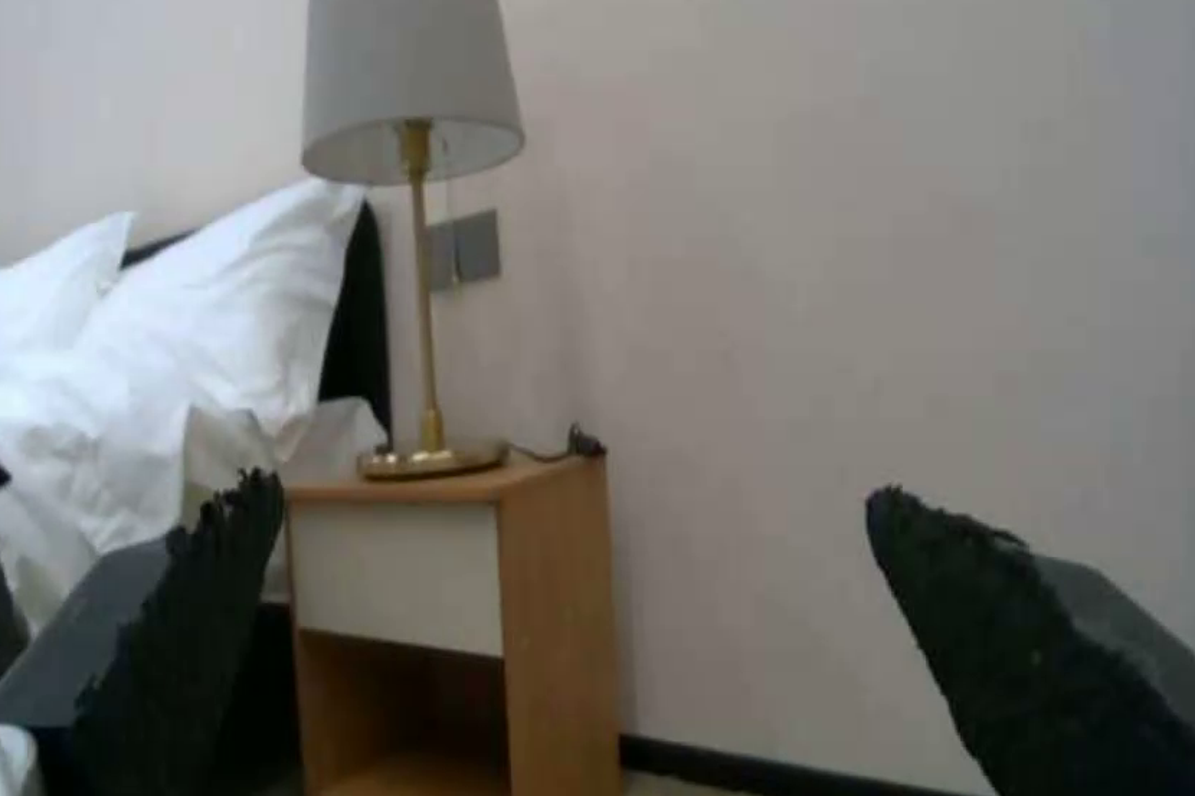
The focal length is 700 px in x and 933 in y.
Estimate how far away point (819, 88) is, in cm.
99.0
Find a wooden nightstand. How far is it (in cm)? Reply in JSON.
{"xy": [455, 634], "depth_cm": 91.8}
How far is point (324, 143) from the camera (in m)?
0.95
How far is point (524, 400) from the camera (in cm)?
129.3
